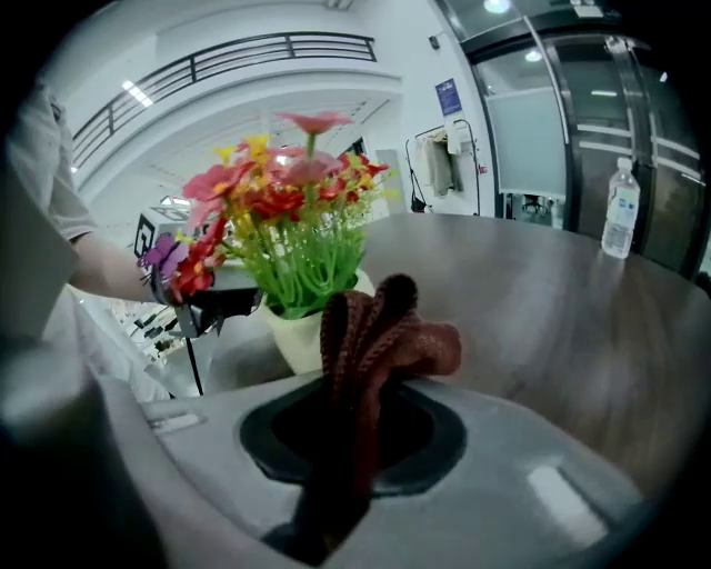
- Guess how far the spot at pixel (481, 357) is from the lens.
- 13.0 cm.
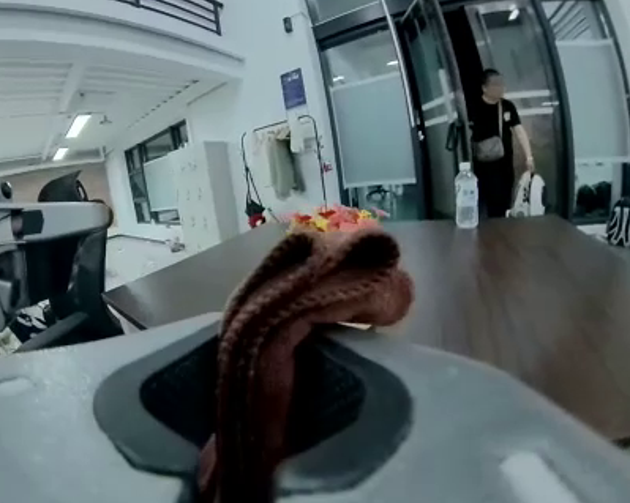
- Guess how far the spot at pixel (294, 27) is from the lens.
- 204.7 cm.
